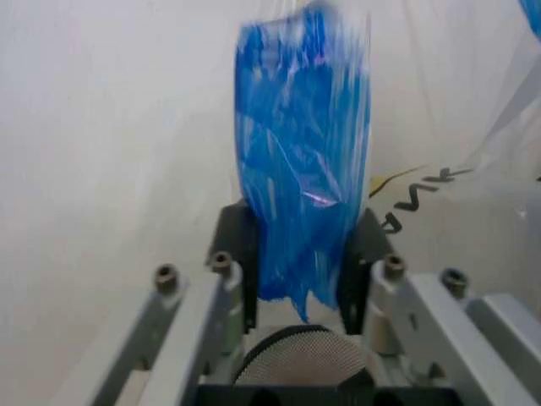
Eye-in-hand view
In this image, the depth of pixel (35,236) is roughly 0.215 m.
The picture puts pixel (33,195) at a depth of 0.205 m.
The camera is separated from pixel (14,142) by 0.189 m.
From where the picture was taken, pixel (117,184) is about 0.225 m away.
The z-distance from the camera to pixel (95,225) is 0.230 m.
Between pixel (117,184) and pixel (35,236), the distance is 0.068 m.
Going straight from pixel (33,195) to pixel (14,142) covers 0.031 m.
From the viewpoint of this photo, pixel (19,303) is 0.229 m away.
